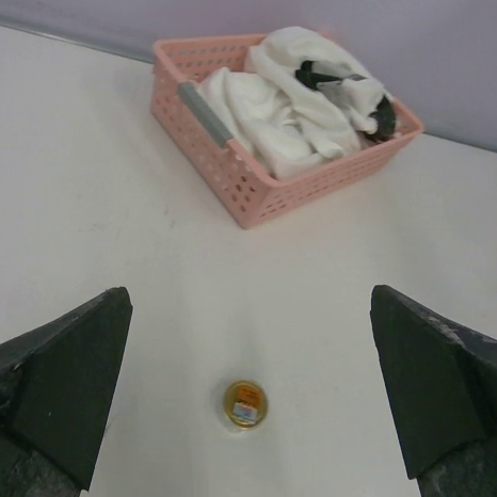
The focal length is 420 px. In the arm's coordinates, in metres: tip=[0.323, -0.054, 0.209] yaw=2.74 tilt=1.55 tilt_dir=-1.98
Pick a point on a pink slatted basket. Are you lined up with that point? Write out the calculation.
Pink slatted basket: pixel (254, 197)
Spot straight below the gripper: (152, 429)
Gap right in the picture ≈ 0.059 m
Gap up in the picture ≈ 0.199 m
Picture right, in the arm's axes = (cos(yaw), sin(yaw)) = (cos(2.74), sin(2.74)) = (-0.920, 0.391)
Picture up, in the arm's axes = (-sin(yaw), cos(yaw)) = (-0.391, -0.920)
Move = gap right · picture right + gap up · picture up = 0.059 · (-0.920, 0.391) + 0.199 · (-0.391, -0.920) = (-0.132, -0.160) m
Target = tip + move = (0.323, -0.054) + (-0.132, -0.160) = (0.191, -0.214) m
Distance to move = √((-0.132)² + (-0.160)²) = 0.207 m
Lined up (within 0.02 m)? 0.207 ≥ 0.02, so no
